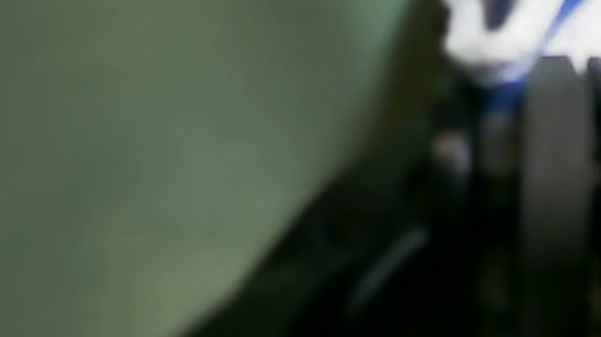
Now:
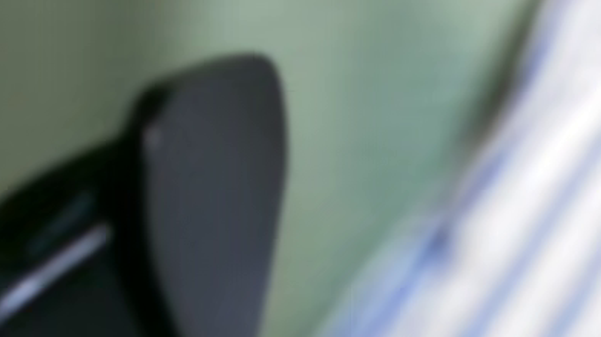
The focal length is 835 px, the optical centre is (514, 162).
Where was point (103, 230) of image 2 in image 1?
on the gripper
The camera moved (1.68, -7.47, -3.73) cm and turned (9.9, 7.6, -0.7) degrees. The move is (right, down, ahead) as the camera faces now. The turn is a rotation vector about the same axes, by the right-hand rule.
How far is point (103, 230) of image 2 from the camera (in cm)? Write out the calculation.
Match in image 1: it moves with the camera, so can't triangulate
Depth ≈ 7.9 cm
